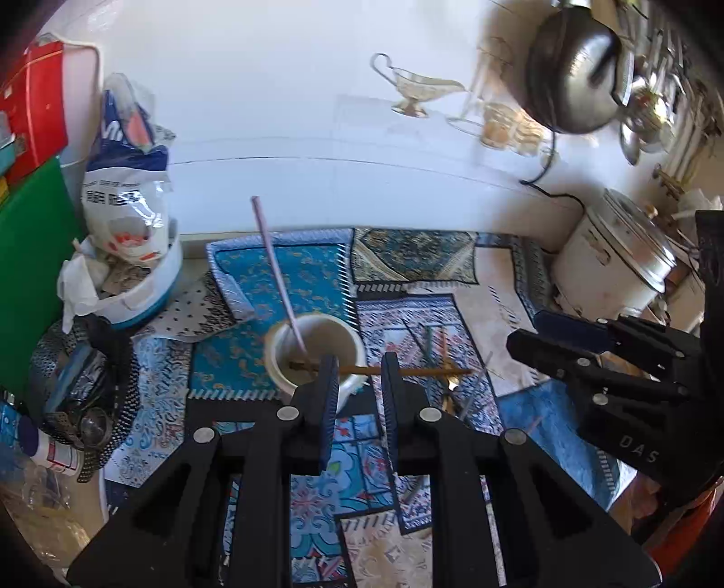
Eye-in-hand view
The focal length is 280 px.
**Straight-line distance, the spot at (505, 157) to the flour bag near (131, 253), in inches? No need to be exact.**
22

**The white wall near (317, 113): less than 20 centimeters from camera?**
no

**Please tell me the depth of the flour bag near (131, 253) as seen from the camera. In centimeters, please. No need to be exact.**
25

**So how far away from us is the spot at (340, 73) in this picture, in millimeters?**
261

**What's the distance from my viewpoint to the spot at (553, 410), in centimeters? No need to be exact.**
34

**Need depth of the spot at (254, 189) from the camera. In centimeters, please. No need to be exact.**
36

